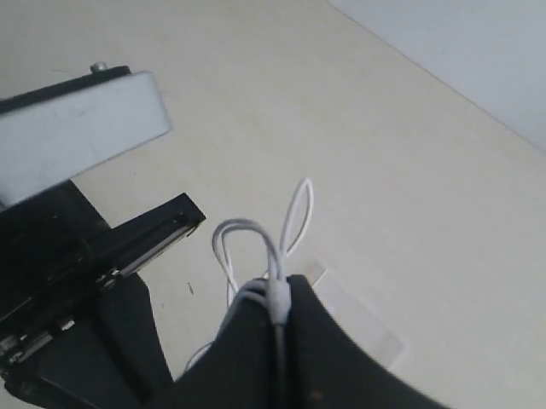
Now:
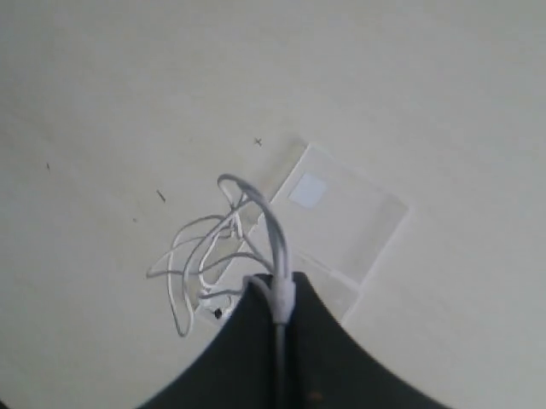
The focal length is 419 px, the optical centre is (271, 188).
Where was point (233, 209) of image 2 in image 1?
hidden
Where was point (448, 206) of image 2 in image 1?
[439, 351]
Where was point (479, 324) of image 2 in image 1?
out of view
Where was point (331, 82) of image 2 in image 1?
[351, 223]
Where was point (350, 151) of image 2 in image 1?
[359, 283]
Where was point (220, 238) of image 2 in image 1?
hidden
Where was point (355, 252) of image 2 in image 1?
hidden
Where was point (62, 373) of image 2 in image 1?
out of view
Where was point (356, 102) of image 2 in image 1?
[369, 243]
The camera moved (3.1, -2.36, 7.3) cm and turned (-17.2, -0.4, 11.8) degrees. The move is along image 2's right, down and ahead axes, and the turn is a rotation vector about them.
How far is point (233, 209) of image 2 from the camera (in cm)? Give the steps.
Same point in image 1: hidden, so can't triangulate
Estimated depth ≈ 39.2 cm
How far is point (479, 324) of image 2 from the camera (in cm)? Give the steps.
Same point in image 1: out of view, so can't triangulate
Estimated depth ≈ 36.0 cm
